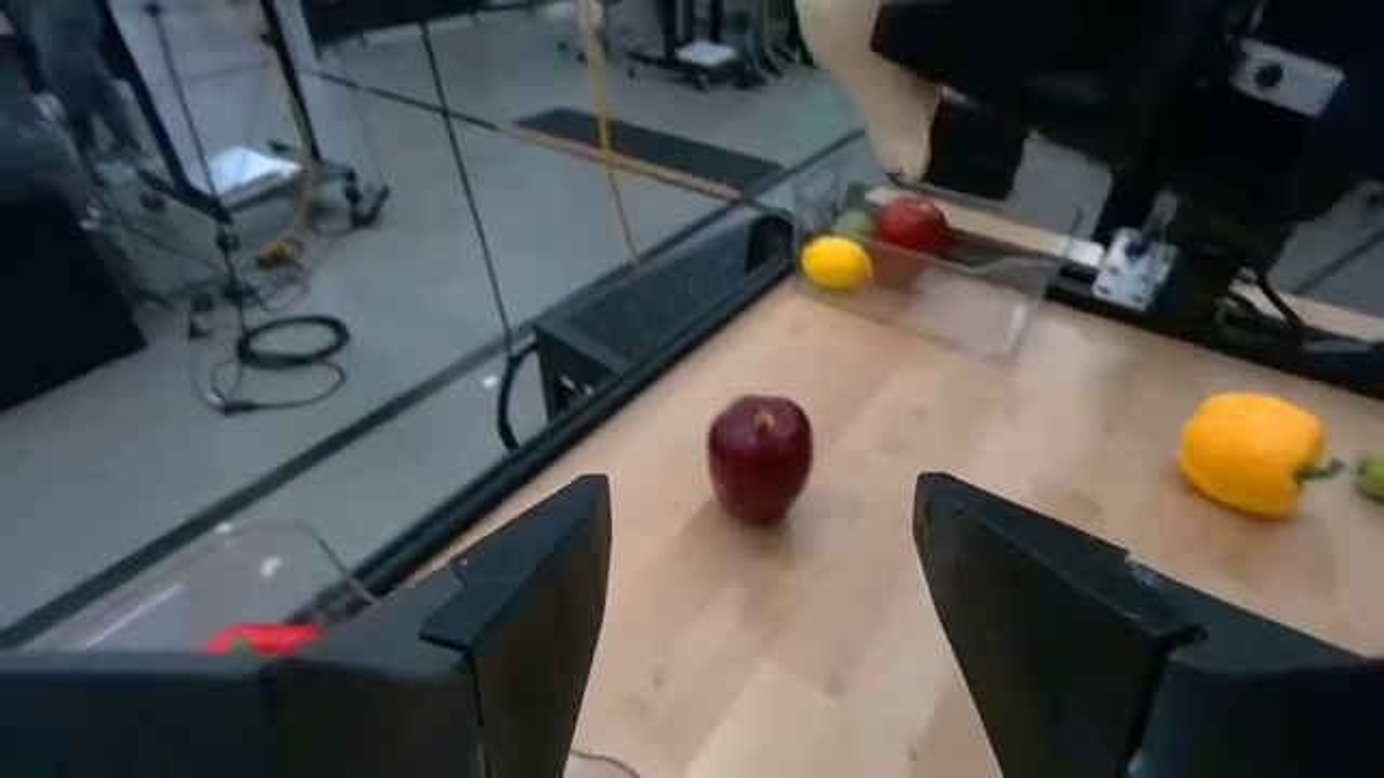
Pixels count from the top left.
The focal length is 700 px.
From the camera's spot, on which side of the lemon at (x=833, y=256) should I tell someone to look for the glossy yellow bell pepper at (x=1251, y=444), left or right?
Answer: right
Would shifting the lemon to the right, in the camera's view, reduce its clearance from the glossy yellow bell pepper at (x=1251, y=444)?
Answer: yes
